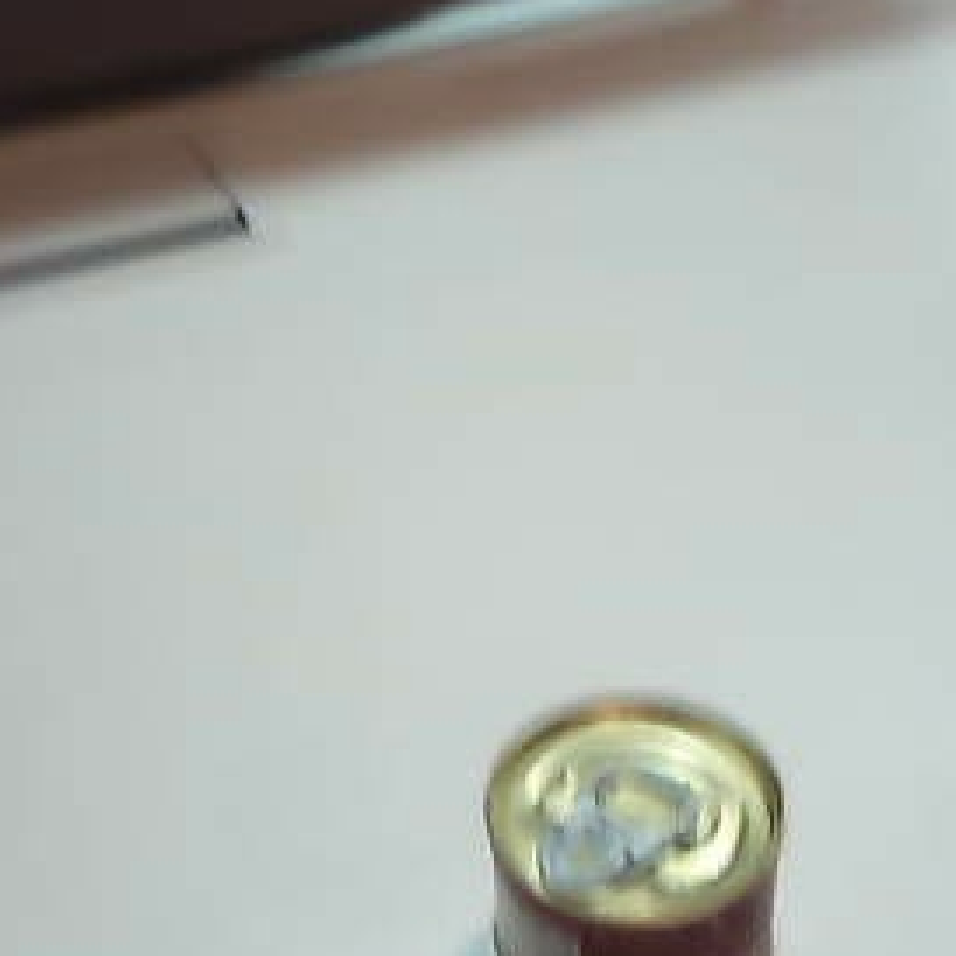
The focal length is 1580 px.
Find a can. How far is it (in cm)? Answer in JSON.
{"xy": [632, 807], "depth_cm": 28.8}
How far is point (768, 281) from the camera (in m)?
0.58
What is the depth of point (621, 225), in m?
0.62
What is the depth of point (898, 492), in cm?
47.8
